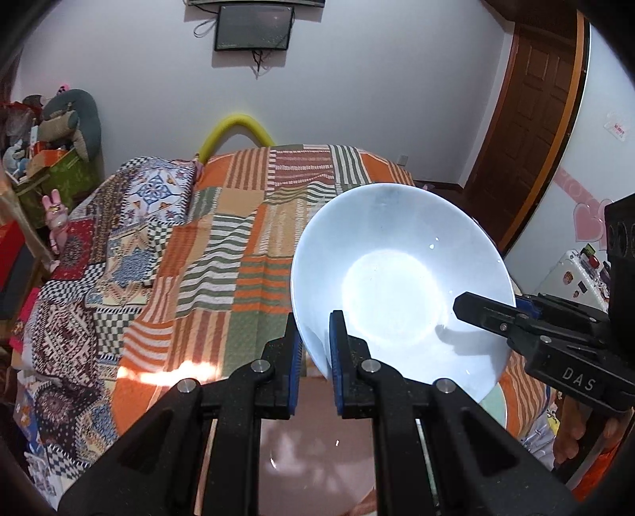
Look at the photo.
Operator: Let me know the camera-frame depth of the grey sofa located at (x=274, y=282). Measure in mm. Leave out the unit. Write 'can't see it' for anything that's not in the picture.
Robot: can't see it
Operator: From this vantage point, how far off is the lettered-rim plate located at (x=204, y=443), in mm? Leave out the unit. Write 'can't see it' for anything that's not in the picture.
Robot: can't see it
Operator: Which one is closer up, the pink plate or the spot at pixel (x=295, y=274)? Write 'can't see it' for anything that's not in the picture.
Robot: spot at pixel (x=295, y=274)
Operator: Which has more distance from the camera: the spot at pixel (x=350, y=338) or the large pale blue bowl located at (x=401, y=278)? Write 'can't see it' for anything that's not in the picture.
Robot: large pale blue bowl located at (x=401, y=278)
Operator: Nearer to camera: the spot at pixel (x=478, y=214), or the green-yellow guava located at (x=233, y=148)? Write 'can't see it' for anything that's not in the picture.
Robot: can't see it
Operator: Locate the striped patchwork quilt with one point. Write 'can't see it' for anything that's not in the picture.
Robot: (x=237, y=246)
